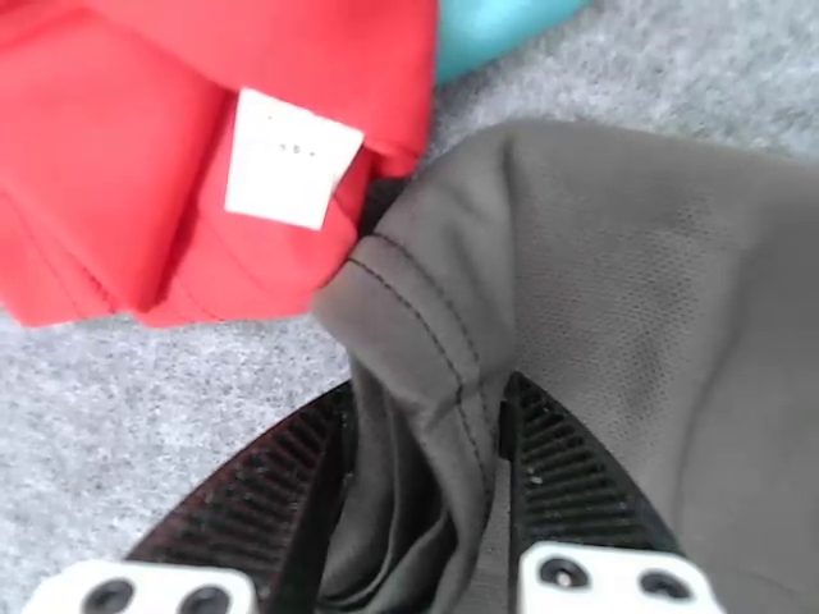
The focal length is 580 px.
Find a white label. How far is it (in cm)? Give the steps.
Position in the image: (288, 159)
Edges: (231, 148), (344, 172)
Size in the image = √((344 − 231)² + (172 − 148)²) = 116 px
Physical size ≈ 1.6 cm
Depth = focal length × physical size / size in the image = 580 × 1.6 / 116 = 8.0 cm
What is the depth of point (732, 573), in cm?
13.9
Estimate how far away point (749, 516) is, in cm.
13.5
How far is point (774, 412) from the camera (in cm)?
12.7
